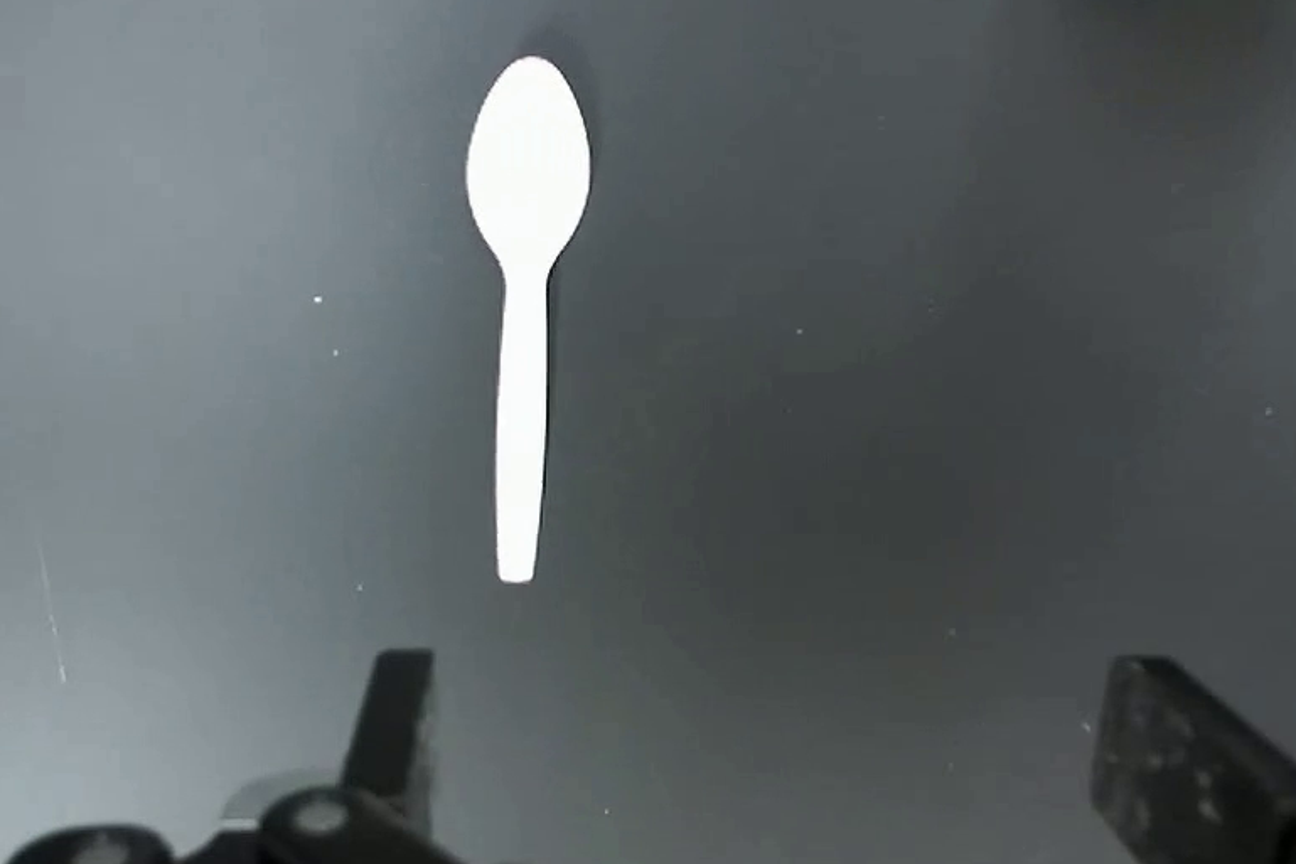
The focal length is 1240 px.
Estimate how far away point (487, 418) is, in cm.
35.6
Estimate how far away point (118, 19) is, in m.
0.31
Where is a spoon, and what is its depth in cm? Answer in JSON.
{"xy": [524, 302], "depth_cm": 34.0}
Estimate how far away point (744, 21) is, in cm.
32.3
